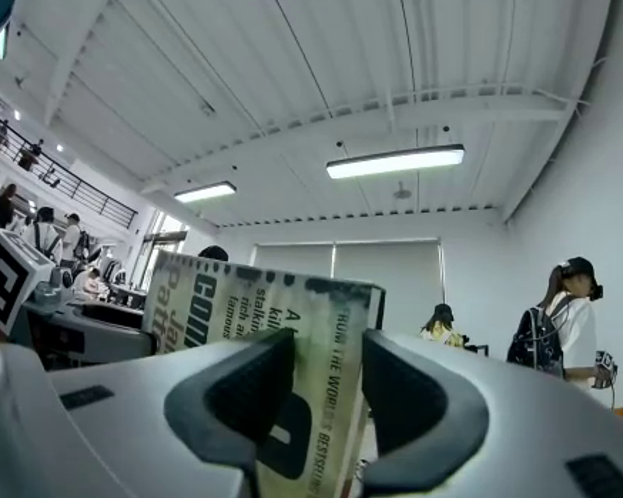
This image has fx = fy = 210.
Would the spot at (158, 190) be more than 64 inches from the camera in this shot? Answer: Yep
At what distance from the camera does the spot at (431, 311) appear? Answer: Roughly 267.0 centimeters
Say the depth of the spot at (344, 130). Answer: Roughly 155.0 centimeters
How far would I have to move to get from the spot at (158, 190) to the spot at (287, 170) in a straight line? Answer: Roughly 240.6 centimeters
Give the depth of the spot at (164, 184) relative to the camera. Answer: Roughly 274.1 centimeters
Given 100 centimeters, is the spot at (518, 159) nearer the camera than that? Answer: Nope
